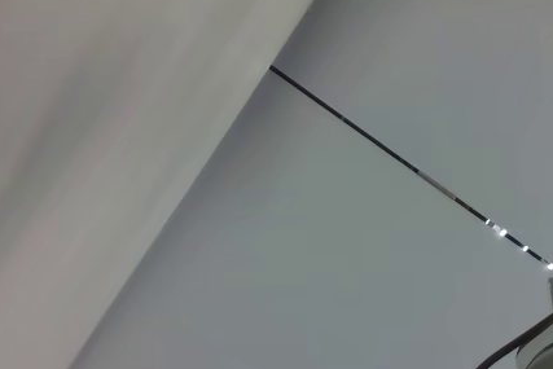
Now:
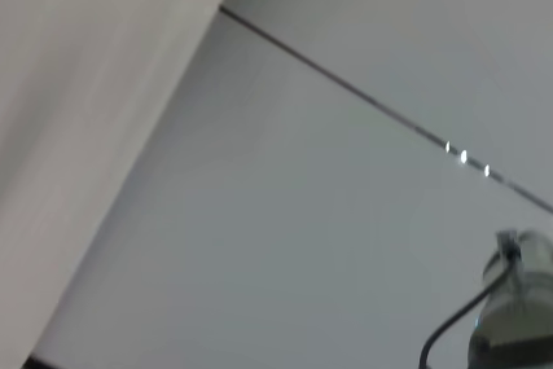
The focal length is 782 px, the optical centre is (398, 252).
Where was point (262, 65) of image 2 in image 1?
[305, 130]
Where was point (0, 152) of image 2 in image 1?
[39, 174]
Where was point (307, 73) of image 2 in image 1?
[349, 140]
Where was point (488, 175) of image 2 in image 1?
[527, 252]
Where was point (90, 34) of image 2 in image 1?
[143, 66]
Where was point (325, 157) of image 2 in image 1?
[361, 225]
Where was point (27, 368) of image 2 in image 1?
out of view
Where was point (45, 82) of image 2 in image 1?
[93, 107]
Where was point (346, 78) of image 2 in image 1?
[388, 147]
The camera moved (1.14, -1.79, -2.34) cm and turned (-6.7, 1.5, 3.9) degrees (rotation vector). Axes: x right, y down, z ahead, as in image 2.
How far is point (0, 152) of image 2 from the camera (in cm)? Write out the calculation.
In image 1: (39, 174)
Lens distortion: small
Corrected for the turn = (39, 174) rotated by (6.7, -1.5, -3.9) degrees = (0, 105)
Parallax in y = 105 - 152 = -47 px
Pixels from centre = 105 - 252 = -147 px
Depth = (focal length * move down - pixels from centre * move ahead) / parallax = (782 * (-1.79) - (-147) * (-2.34)) / (-47) = (-1399.78 - 343.98) / (-47) = -1743.76 / (-47) = 37.1 cm
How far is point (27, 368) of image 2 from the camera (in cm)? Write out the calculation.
In image 1: out of view, so can't triangulate
Estimated depth ≈ 80.4 cm
